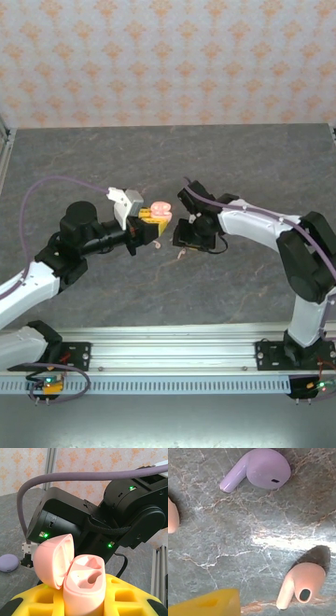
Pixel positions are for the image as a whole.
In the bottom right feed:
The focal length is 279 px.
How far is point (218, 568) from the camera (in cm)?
14.0
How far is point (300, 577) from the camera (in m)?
0.117
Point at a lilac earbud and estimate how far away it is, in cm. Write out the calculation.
Location: (260, 468)
Opposite edges: (253, 450), (255, 486)
Apparent span = sqrt((255 - 253)**2 + (486 - 450)**2) = 36 px
Real span ~ 1.4 cm
Distance from the camera = focal length * real span / apparent span = 279 * 1.4 / 36 = 10.8 cm
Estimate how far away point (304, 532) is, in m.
0.116
